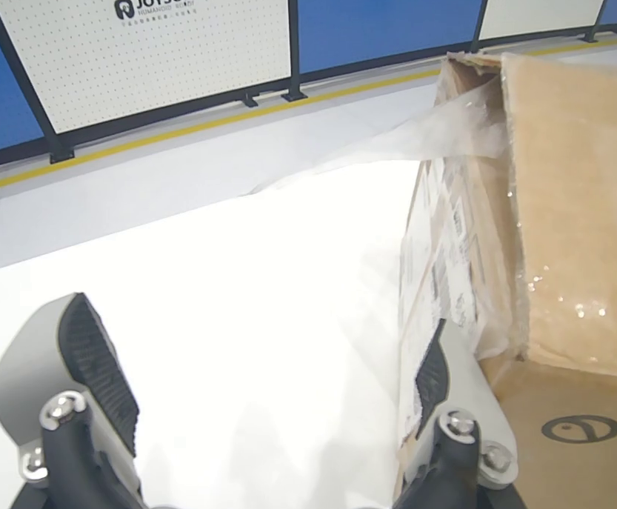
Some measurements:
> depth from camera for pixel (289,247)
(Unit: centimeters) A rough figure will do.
I'd estimate 36 centimeters.
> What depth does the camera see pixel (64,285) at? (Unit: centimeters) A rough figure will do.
Looks like 32 centimeters.
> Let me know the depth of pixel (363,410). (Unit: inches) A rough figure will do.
About 9 inches.
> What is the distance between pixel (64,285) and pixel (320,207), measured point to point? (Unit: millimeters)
Roughly 281 millimeters in a straight line.
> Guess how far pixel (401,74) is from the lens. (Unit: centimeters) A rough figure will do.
277 centimeters from the camera.
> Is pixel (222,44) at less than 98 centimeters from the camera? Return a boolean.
false
